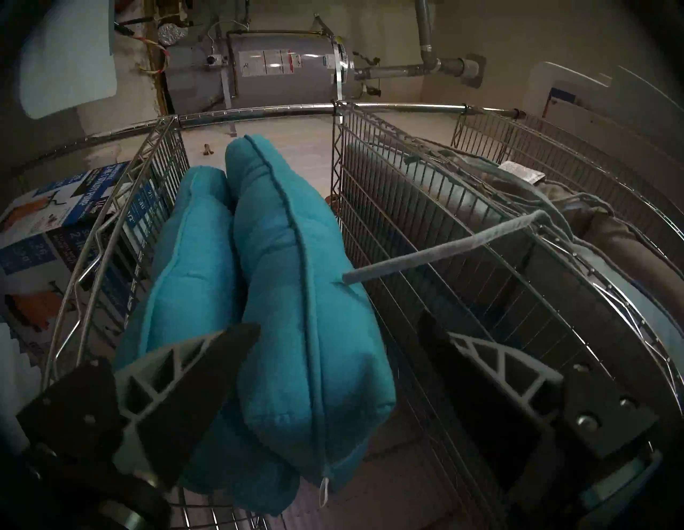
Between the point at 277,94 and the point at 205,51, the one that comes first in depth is the point at 205,51.
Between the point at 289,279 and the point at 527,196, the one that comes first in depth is the point at 289,279.
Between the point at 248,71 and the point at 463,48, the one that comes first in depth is the point at 248,71.
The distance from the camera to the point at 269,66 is 1.71 m.
